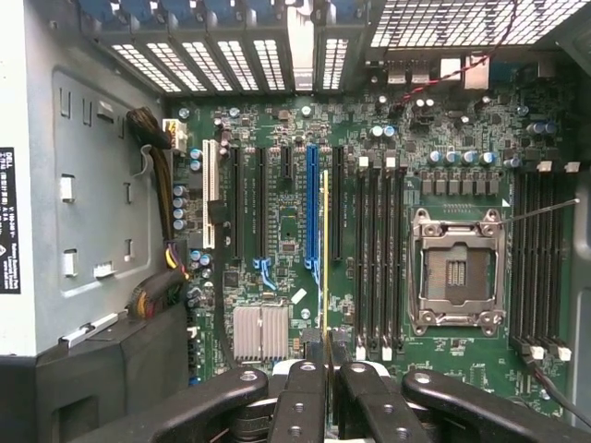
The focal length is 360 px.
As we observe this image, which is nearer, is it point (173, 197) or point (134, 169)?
point (134, 169)

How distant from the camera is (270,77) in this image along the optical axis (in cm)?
25.5

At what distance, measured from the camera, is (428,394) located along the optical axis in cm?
9.3

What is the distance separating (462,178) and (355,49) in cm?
13.9

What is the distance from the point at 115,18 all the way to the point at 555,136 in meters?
0.314

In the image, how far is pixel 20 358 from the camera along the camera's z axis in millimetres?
160

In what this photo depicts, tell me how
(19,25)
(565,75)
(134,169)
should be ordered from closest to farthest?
(19,25), (134,169), (565,75)

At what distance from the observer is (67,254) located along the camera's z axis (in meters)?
0.183

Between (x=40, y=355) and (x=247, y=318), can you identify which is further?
(x=247, y=318)

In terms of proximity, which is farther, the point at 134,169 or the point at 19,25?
the point at 134,169

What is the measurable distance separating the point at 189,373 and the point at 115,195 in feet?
0.541

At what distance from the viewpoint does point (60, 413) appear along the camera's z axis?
17.2cm

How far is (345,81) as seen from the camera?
0.868 ft

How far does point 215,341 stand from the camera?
0.305 m

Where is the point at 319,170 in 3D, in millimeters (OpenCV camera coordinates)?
(20, -44, 290)

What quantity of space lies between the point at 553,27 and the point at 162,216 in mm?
301

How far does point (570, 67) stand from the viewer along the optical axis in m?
0.269

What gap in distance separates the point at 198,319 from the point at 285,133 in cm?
17.1

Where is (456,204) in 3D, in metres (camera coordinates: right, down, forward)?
(0.129, -0.017, 0.289)

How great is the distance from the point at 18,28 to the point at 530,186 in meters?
0.332

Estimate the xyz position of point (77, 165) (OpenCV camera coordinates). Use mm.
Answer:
(-115, -32, 190)

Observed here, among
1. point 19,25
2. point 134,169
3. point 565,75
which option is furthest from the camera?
point 565,75

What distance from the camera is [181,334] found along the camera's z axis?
10.60 inches
